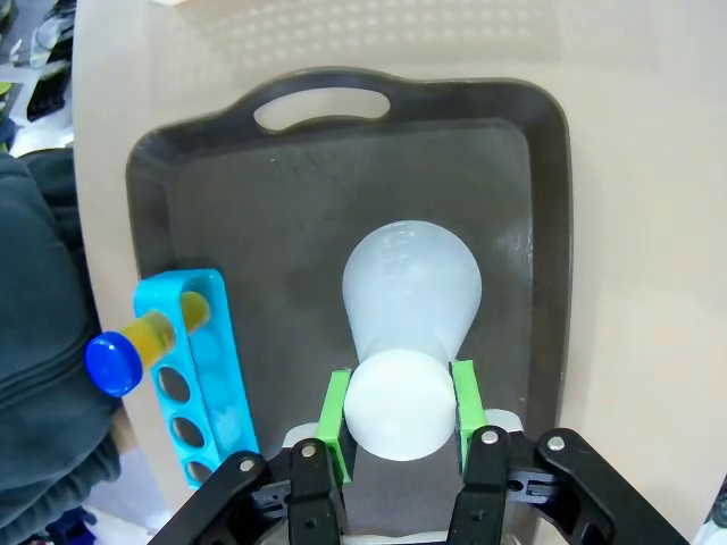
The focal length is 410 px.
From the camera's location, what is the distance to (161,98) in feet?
0.861

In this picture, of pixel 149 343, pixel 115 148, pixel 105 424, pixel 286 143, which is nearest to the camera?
pixel 149 343

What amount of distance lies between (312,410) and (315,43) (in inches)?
10.21

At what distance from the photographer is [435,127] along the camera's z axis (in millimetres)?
236

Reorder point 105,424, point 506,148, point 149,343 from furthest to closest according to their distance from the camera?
point 105,424, point 506,148, point 149,343

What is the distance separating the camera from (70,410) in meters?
0.309

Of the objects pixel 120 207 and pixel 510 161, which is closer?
pixel 510 161

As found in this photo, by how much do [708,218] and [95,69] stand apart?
494 millimetres

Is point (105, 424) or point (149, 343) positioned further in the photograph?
point (105, 424)

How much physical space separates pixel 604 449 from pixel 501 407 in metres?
0.106

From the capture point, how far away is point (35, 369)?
0.879ft

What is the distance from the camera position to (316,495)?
0.089 metres

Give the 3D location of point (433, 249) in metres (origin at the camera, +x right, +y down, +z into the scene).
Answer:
(0.035, -0.015, 0.211)

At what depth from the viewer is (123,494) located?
5.725ft

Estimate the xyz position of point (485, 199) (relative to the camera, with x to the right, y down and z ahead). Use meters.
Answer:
(0.073, -0.049, 0.241)

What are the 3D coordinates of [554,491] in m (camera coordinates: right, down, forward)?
(0.048, 0.054, 0.087)

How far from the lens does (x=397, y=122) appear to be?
0.238 meters

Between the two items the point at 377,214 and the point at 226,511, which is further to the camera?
the point at 377,214

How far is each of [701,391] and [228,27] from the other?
45.8cm

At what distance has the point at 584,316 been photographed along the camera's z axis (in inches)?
9.93

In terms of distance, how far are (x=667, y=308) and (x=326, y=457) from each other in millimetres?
266

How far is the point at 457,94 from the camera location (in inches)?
8.44

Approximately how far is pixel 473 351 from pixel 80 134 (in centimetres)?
36.4
